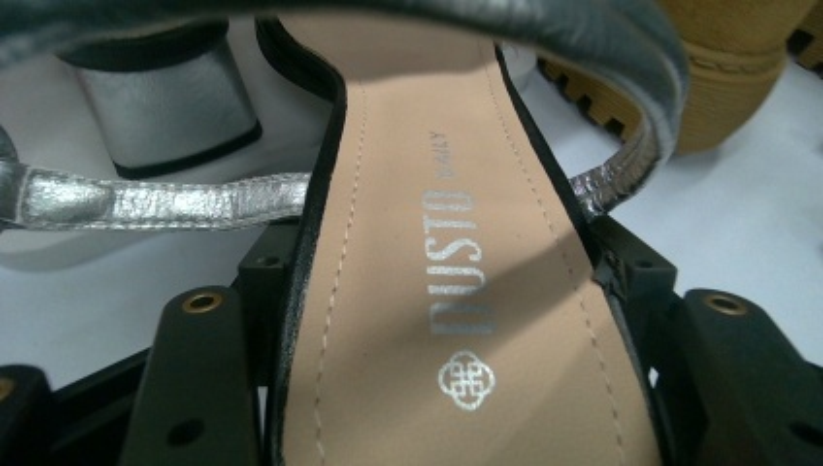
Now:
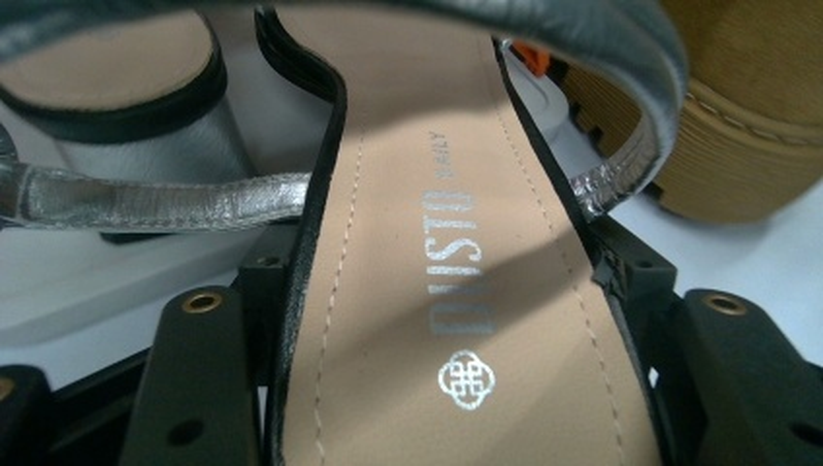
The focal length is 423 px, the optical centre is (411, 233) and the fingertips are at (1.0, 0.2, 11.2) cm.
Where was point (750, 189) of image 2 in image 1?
[698, 115]
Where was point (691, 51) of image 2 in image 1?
out of view
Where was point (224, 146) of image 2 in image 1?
[227, 84]
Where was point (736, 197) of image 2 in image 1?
[687, 123]
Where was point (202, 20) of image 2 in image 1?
out of view
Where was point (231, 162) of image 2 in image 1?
[234, 100]
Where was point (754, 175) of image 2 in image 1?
[700, 101]
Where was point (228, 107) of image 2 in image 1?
[229, 48]
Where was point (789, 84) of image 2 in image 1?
[722, 15]
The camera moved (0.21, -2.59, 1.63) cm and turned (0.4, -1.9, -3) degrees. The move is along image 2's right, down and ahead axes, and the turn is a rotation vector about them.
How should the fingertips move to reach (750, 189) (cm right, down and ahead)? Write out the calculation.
Same point in image 1: (698, 115)
Lens distortion: small
With the camera's turn undone = (698, 115) rotated by (-0.4, 1.9, 3) degrees = (724, 131)
Parallax in y = 131 − 189 = -58 px
Pixels from centre = 131 − 233 = -102 px
Depth = (focal length × move down − pixels from centre × move ahead) / parallax = (423 × (-2.59) − (-102) × 1.63) / (-58) = (-1095.57 − (-166.26)) / (-58) = -929.31 / (-58) = 16.0 cm
Right of the camera = (x − centre x) × depth / focal length = (750 − 411) × 16.0 / 423 = 12.8 cm
Down from the camera = (y − centre y) × depth / focal length = (189 − 233) × 16.0 / 423 = -1.7 cm
Offset = (right, down, depth) − fingertips = (12.8, -1.7, 16.0) − (1.0, 0.2, 11.2) = (11.8, -1.9, 4.8) cm
Between the fingers? no
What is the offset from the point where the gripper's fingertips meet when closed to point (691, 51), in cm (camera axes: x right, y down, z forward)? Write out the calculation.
Same point in image 1: out of view, so can't triangulate
Estimated depth ≈ 15.3 cm
Right of the camera ≈ 10.3 cm
Down from the camera ≈ -6.7 cm
Offset = (right, down, depth) − fingertips = (10.3, -6.7, 15.3) − (1.0, 0.2, 11.2) = (9.3, -6.9, 4.1) cm
Between the fingers? no
